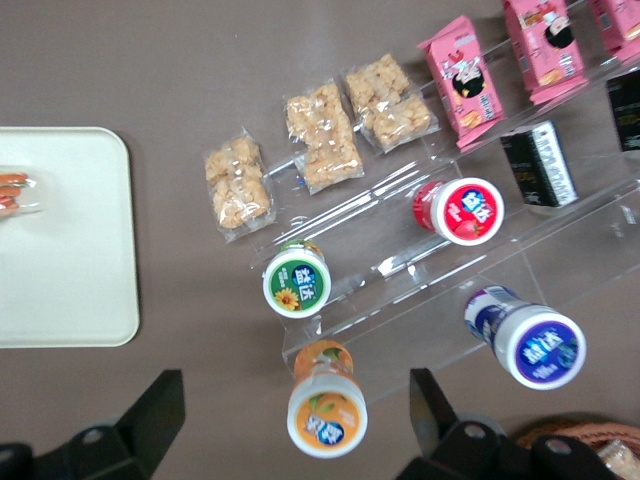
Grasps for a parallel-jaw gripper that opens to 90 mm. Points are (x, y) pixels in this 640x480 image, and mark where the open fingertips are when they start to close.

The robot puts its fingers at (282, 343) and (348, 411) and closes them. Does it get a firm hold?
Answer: No

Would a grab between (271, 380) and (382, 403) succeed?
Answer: Yes

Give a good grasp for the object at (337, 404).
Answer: [[276, 401], [376, 394]]

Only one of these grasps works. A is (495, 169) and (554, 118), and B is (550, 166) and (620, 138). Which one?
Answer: A

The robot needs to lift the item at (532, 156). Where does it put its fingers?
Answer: [[501, 184], [569, 155]]

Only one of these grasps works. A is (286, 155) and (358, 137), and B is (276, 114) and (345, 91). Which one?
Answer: A

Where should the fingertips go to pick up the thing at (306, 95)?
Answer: [[286, 156], [358, 136]]

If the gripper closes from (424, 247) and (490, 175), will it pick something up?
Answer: Yes

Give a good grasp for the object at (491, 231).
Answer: [[450, 252], [463, 167]]

